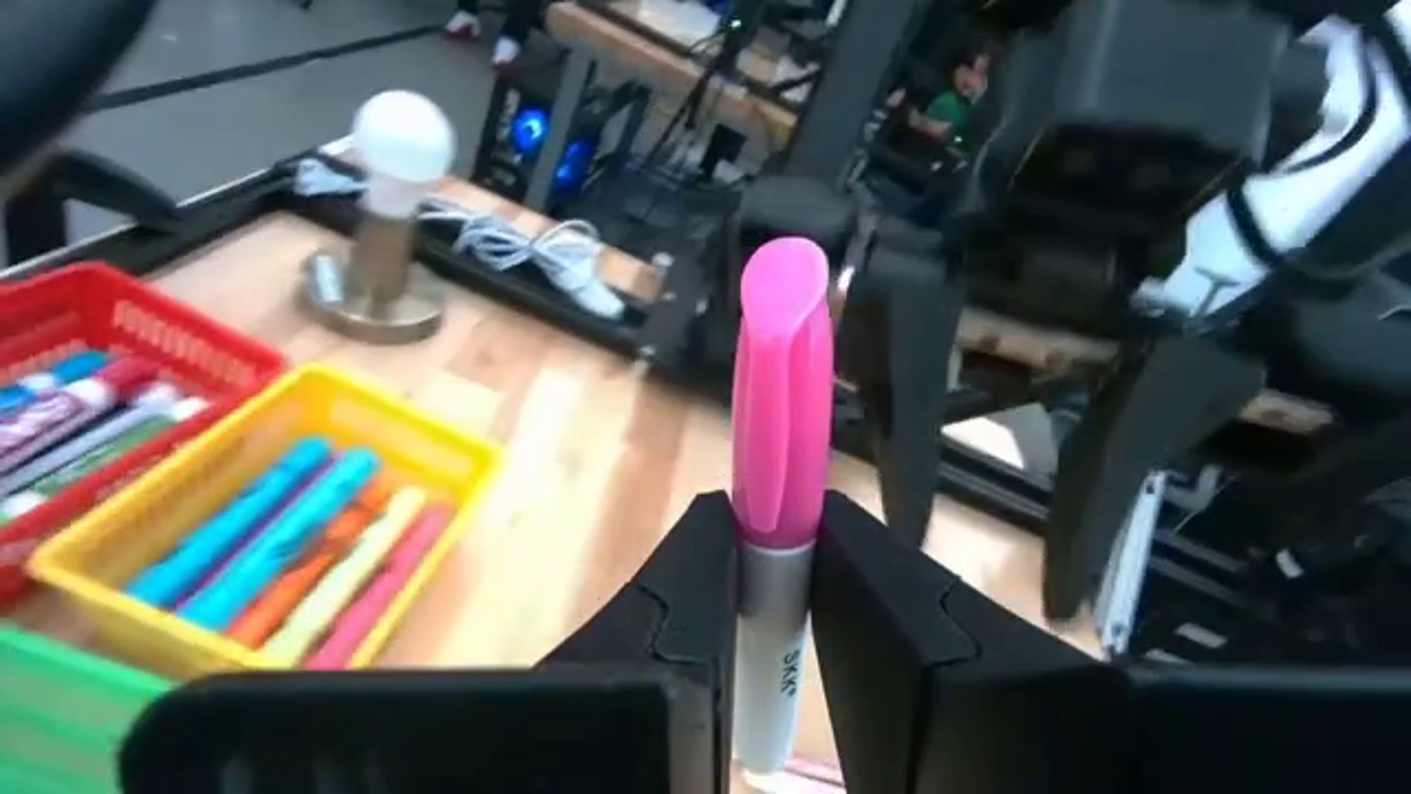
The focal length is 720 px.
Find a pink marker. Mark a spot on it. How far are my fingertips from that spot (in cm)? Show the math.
Where the fingertips would meet: at (776, 528), depth: about 11.0 cm
Pink marker: at (785, 329), depth: about 8.1 cm
Ahead = object depth - fingertip depth = 8.1 - 11.0 = -2.9 cm
Right of the fingertips: about -0.2 cm
Down from the fingertips: about -2.7 cm
Distance = sqrt(ahead^2 + right^2 + down^2) = sqrt((-2.9)^2 + (-0.2)^2 + (-2.7)^2) = 4.0 cm
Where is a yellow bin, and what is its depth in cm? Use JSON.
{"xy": [316, 404], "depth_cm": 36.3}
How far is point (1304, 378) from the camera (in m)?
0.186
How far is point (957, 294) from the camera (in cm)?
19.2
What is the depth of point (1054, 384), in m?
0.217
